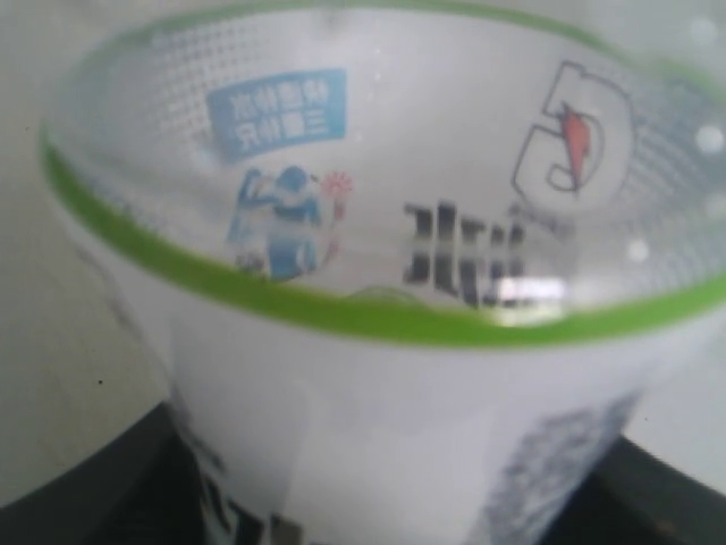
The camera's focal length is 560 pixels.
Prompt: Assess if the surface at 49,242 is at a larger distance from the camera than the surface at 74,338. Reply YES or NO.
Response: YES

Prompt: How far does the camera sit from the surface at 89,343?
Response: 7.5 inches

Prompt: Tell me the distance from the camera to the surface at 131,383.
Response: 7.2 inches

Prompt: Given 3.5 inches, is the surface at 109,387 nearer the camera than that? Reply YES or NO.
Response: NO

Prompt: Find the depth of the surface at 121,397.
Response: 7.0 inches

Prompt: How far into the scene is the surface at 30,278, counting from the camera?
Response: 8.1 inches

